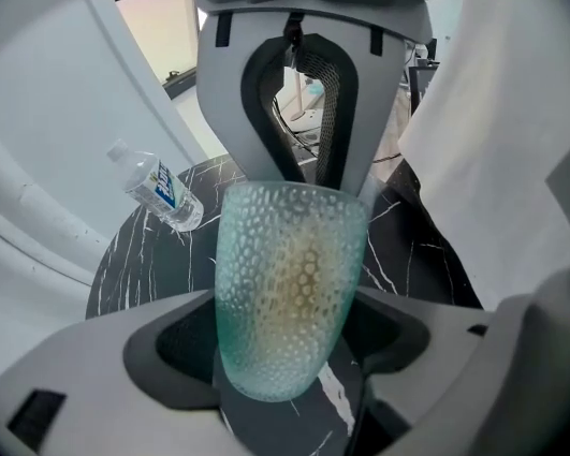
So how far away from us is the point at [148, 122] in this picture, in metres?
0.489

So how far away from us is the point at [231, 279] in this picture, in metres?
0.064

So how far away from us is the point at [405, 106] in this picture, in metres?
1.538

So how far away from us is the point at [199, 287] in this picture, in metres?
0.231

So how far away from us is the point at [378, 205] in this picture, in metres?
0.237

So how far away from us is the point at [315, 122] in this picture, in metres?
1.248

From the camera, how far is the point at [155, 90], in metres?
0.435

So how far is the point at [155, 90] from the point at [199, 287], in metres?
0.845

